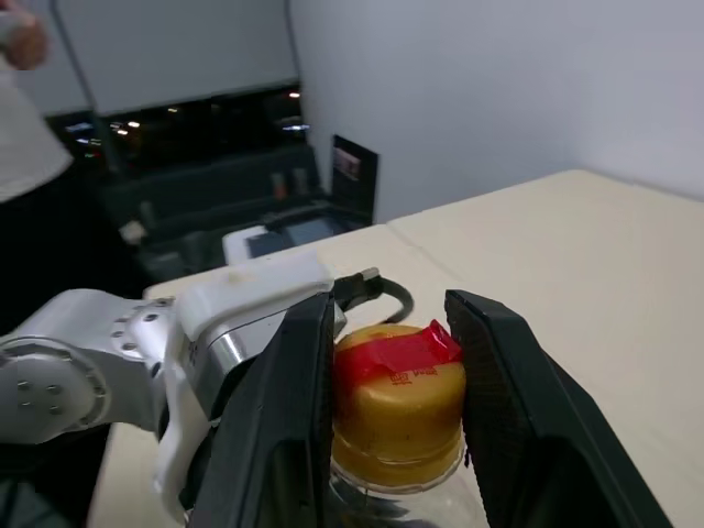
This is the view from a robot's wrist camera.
Comparing how far the yellow-and-red cap at (396, 396) and the point at (334, 216) are from the camera, the farther is the point at (334, 216).
The distance from the camera to the point at (105, 407) minus the distance to the point at (184, 314) comes out to 9cm.
Seen from the camera, the point at (405, 468) lies at a depth of 8cm.
The camera is separated from the point at (180, 450) by 15cm.
The distance between the lens and the point at (458, 272) is 52cm.
The distance from the camera to the point at (228, 371) is 12cm.
Straight-line distance, the yellow-and-red cap at (396, 396) to the point at (105, 407): 19cm.
